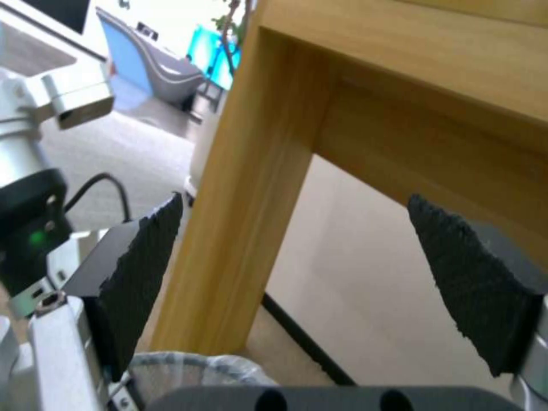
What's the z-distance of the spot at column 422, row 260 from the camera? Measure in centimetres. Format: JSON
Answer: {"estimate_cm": 96.0}
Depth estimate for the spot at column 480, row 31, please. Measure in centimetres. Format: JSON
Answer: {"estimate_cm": 33.1}
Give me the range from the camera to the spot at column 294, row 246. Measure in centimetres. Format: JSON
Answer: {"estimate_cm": 119.4}
